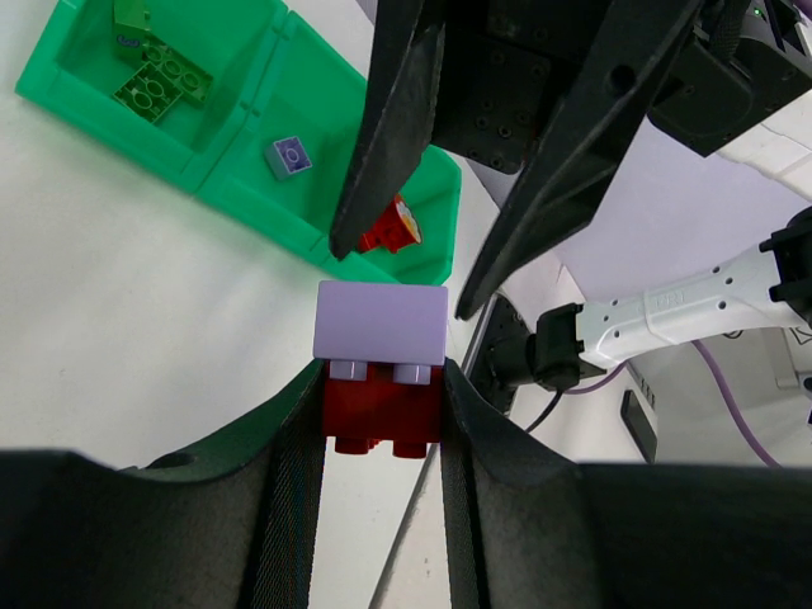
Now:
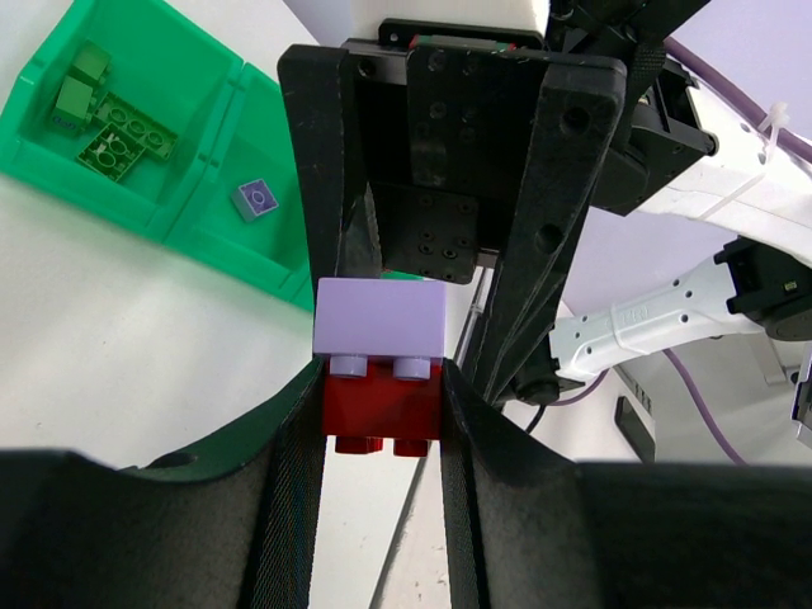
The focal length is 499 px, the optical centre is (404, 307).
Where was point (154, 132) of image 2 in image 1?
[189, 73]
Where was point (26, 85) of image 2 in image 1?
[67, 9]
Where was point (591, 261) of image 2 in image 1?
[615, 252]
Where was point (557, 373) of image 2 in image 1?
[580, 356]
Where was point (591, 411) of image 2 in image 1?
[600, 403]
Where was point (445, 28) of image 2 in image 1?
out of view
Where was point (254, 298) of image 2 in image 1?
[282, 260]
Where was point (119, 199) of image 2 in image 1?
[155, 143]
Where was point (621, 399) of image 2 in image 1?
[627, 392]
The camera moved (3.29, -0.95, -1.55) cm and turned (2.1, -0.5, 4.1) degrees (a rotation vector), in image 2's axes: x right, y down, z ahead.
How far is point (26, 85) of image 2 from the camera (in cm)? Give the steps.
Match in image 1: (67, 9)
Lens distortion: small
Corrected for the turn = (67, 9) rotated by (-2.1, 0.5, -4.1) degrees = (61, 59)
Parallax in x = 61 - 26 = 35 px
Pixels from centre = 61 - 404 = -343 px
Depth = (focal length * move right - pixels from centre * move ahead) / parallax = (499 * 3.29 - (-343) * (-1.55)) / 35 = (1641.71 - 531.65) / 35 = 1110.06 / 35 = 31.7 cm
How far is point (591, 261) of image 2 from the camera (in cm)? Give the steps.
Match in image 1: (615, 252)
Lens distortion: small
Corrected for the turn = (615, 252) rotated by (-2.1, 0.5, -4.1) degrees = (615, 255)
Parallax in x = 615 - 591 = 24 px
Pixels from centre = 615 - 404 = 211 px
Depth = (focal length * move right - pixels from centre * move ahead) / parallax = (499 * 3.29 - 211 * (-1.55)) / 24 = (1641.71 - (-327.05)) / 24 = 1968.76 / 24 = 82.0 cm
